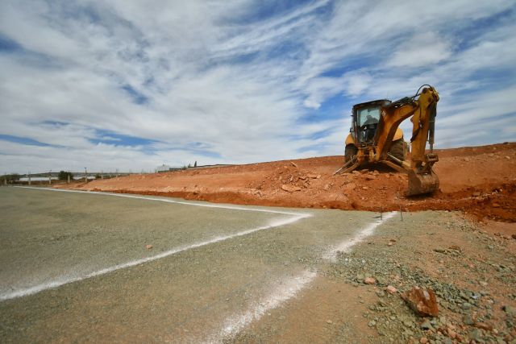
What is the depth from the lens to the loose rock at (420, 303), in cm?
210.4
